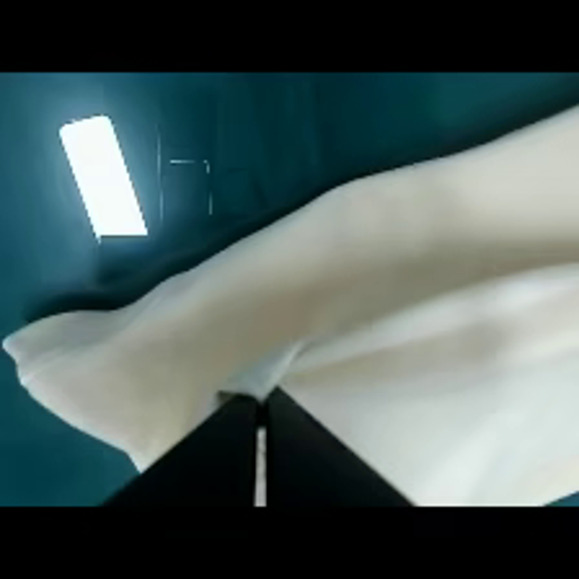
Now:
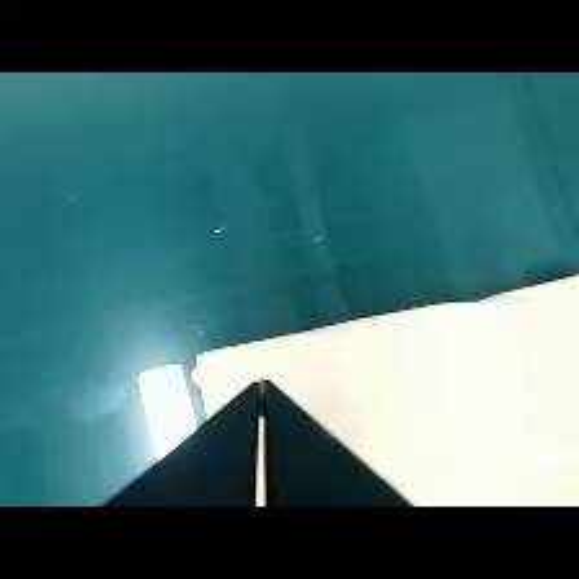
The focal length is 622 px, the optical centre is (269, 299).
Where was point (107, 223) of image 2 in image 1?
out of view
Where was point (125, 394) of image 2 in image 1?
out of view
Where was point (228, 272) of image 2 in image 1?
out of view
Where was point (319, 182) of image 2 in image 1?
out of view
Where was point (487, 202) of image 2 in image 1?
out of view
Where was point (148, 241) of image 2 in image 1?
out of view
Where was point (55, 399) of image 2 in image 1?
out of view
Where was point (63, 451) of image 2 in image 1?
out of view
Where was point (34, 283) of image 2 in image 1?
out of view
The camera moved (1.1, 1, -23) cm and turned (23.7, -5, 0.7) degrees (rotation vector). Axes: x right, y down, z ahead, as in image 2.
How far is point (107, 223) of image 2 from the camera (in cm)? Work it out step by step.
Match in image 1: out of view, so can't triangulate
Depth ≈ 47.9 cm
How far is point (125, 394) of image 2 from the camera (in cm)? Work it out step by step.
Match in image 1: out of view, so can't triangulate
Depth ≈ 45.5 cm
